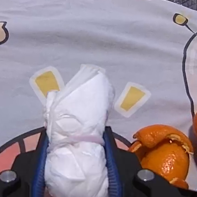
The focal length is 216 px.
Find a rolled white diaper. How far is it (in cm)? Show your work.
Location: (76, 145)
Endpoints: (48, 137), (103, 139)
Apparent size = √((103 - 48)² + (139 - 137)²) = 55 px
Physical size ≈ 2.8 cm
Depth = focal length × physical size / apparent size = 216 × 2.8 / 55 = 11.0 cm
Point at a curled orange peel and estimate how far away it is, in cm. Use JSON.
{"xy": [164, 153], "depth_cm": 13.1}
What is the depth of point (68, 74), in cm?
19.1
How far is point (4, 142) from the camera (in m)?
0.14
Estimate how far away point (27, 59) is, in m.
0.19
